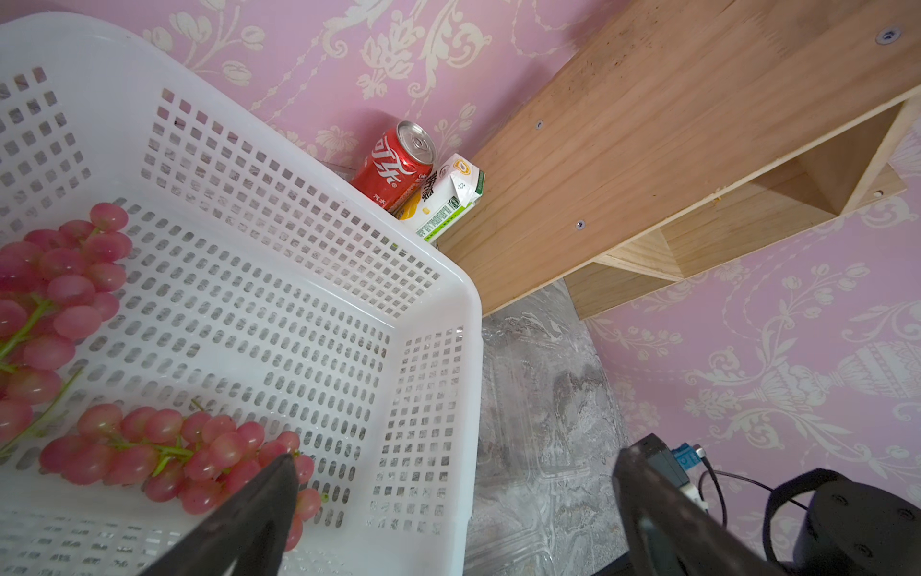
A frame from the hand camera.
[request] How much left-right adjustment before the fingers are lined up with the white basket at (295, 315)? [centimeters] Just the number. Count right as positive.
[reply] -15.3
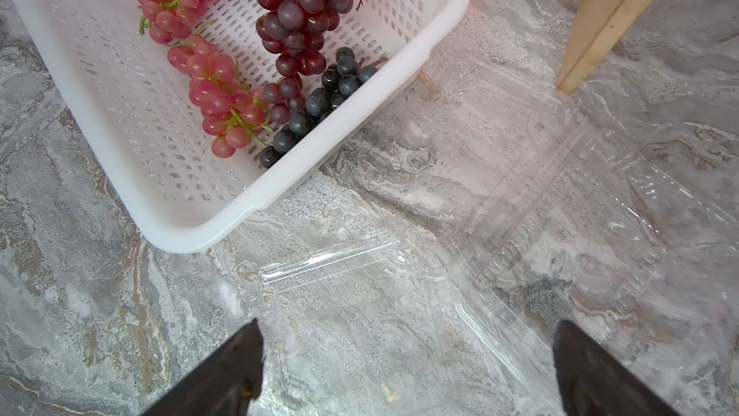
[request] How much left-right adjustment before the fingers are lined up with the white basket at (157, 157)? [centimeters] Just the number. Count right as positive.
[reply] -18.0
